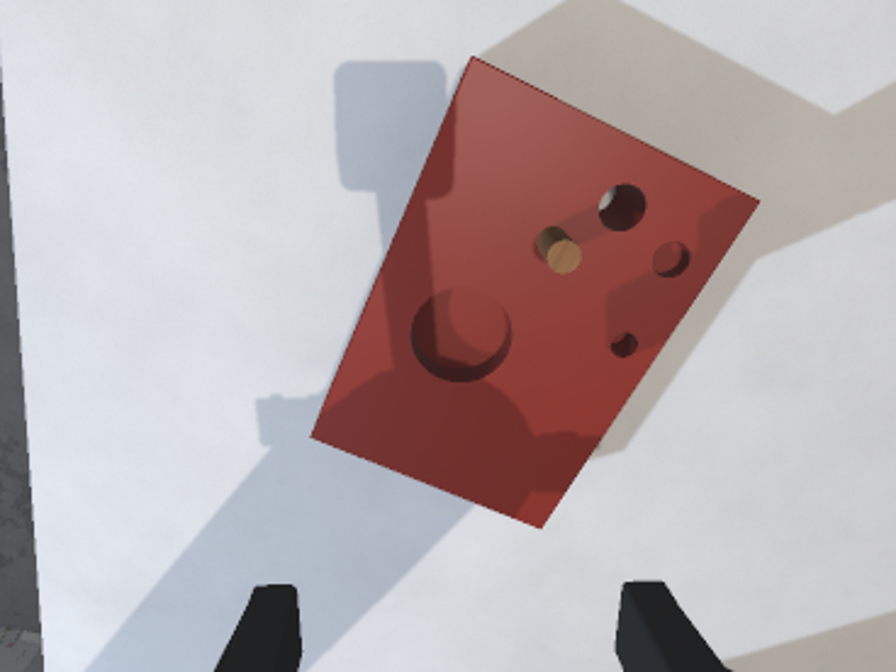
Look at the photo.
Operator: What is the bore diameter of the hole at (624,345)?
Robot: 0.9 centimeters
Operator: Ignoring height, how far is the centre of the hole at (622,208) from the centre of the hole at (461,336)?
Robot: 6.1 centimeters
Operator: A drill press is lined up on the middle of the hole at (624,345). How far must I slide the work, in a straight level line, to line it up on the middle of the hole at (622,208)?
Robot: 4.3 centimeters
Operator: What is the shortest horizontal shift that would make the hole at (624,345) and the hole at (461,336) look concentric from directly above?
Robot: 5.2 centimeters
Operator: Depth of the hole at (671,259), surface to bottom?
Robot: 0.7 centimeters
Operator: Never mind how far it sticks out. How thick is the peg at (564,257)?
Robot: 0.9 centimeters
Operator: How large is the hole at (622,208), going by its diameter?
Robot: 1.4 centimeters
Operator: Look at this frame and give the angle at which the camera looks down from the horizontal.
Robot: 70°
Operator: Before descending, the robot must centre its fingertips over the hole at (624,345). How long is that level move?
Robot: 6.4 centimeters
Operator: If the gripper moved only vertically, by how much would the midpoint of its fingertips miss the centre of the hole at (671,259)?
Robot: 8.9 centimeters
